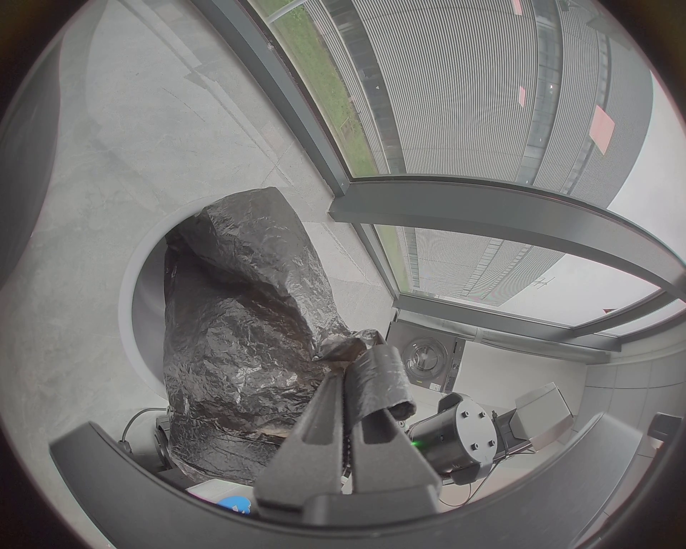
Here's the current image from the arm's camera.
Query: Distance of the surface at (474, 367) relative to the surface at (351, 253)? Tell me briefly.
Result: Close to 1.89 m.
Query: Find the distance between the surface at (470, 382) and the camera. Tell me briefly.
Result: Roughly 1.56 m.
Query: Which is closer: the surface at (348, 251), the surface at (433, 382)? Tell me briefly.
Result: Looks like the surface at (348, 251).
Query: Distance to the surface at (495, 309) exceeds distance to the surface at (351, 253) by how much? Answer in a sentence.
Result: The surface at (495, 309) is 0.59 m farther back.
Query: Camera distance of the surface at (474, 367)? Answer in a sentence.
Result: The surface at (474, 367) sits about 1.61 m away.
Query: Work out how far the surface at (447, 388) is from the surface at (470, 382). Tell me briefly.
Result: Roughly 0.31 m in a straight line.
